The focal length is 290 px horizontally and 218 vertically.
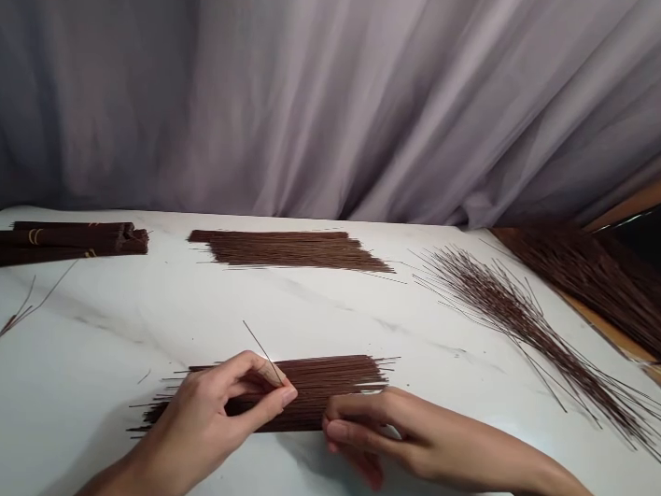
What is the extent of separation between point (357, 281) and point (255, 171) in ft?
1.004

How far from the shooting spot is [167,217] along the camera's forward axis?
532 millimetres

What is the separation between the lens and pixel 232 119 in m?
0.395

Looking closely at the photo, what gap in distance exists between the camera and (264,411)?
0.748ft

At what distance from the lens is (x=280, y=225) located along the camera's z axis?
0.578m

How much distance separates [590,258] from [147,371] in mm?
650

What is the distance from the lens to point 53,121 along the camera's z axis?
333 millimetres

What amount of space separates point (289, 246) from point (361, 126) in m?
0.282

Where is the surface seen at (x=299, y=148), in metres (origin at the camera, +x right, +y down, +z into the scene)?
(-0.054, -0.231, 0.497)

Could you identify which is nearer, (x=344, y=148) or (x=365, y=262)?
(x=344, y=148)

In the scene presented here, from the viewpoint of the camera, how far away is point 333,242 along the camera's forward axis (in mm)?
563

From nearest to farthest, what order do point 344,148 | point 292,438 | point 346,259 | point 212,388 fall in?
point 212,388 → point 292,438 → point 344,148 → point 346,259

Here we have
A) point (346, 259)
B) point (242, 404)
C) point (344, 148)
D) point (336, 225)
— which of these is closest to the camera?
point (242, 404)

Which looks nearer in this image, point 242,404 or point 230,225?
point 242,404

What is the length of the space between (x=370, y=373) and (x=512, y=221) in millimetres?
508

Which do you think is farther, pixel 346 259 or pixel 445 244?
pixel 445 244

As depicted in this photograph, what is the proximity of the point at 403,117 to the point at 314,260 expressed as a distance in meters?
0.342

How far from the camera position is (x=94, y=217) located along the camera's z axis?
19.36 inches

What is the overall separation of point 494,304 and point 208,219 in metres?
0.513

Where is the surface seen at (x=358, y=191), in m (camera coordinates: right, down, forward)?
(0.053, -0.156, 0.615)

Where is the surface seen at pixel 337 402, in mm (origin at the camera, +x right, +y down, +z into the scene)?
(3, 173, 267)

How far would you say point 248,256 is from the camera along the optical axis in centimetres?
48.8

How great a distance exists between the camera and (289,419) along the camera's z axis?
1.027 ft
